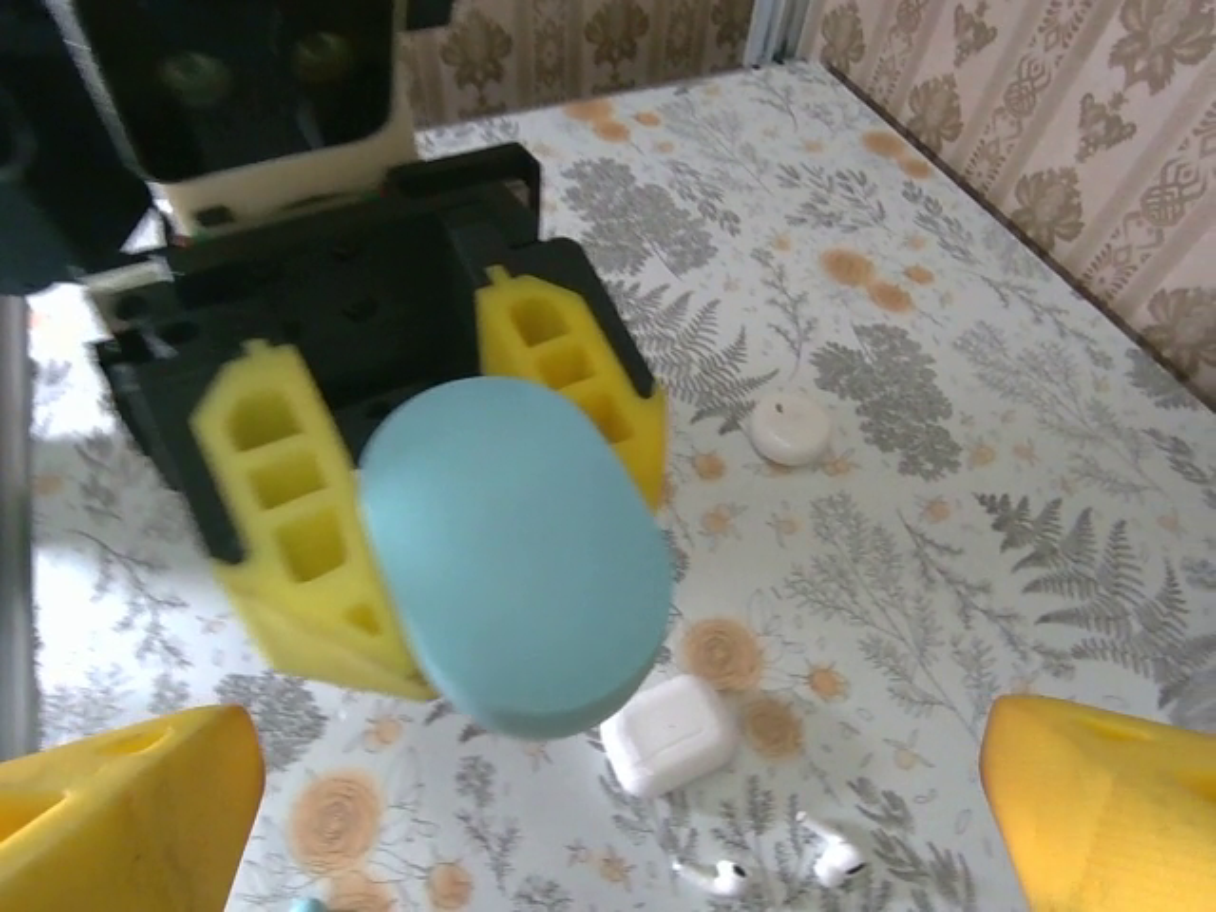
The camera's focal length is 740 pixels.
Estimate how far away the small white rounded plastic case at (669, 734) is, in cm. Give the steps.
Actual size ≈ 6.0 cm
Opposite edges: (608, 763), (727, 708)
Size in the image = √((727 − 608)² + (763 − 708)²) = 131 px
Depth = focal length × actual size ÷ size in the image = 740 × 6.0 ÷ 131 = 33.9 cm
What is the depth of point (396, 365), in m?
0.173
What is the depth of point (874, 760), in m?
0.353
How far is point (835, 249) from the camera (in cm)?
57.2
